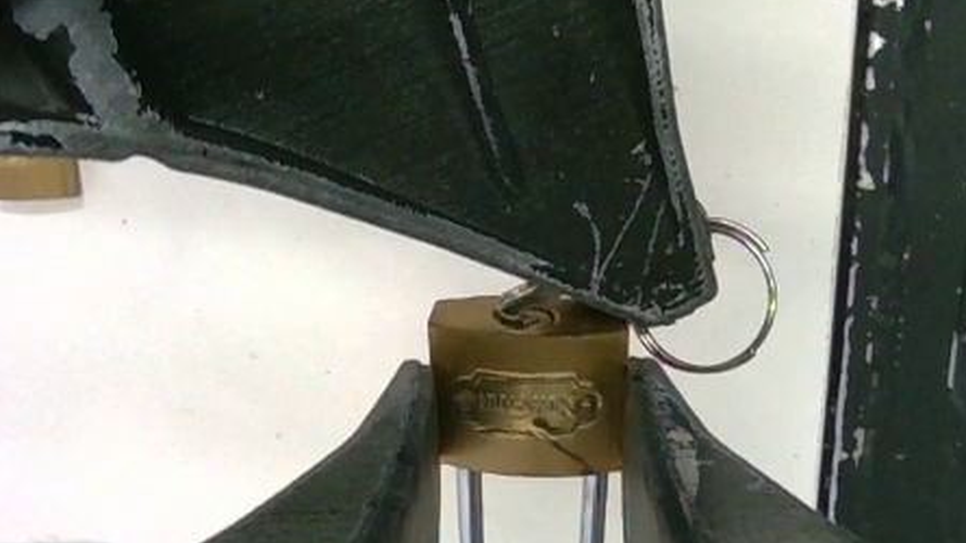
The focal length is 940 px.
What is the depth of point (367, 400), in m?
0.458
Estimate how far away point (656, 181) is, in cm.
12.8
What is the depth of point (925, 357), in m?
0.351
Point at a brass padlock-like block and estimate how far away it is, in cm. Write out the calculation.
Position in the image: (532, 372)
Edges: (524, 474), (529, 309)
Size in pixels = √((529 - 524)² + (474 - 309)²) = 165 px
Actual size ≈ 2.6 cm
Depth = focal length · actual size / size in pixels = 940 · 2.6 / 165 = 14.8 cm
